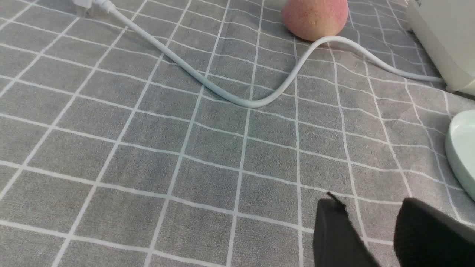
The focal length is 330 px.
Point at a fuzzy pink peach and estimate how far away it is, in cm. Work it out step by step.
Location: (315, 18)
Opposite edges: (282, 20), (346, 20)
Size in the image = 346 - 282 = 64 px
Real size: about 7.5 cm
Depth = focal length * real size / size in the image = 330 * 7.5 / 64 = 38.7 cm
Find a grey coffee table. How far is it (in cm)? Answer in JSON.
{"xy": [148, 148], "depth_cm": 23.3}
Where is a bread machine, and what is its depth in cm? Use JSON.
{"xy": [445, 37], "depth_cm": 44.5}
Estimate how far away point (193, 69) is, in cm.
30.5
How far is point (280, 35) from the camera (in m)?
0.410
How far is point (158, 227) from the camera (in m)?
0.196
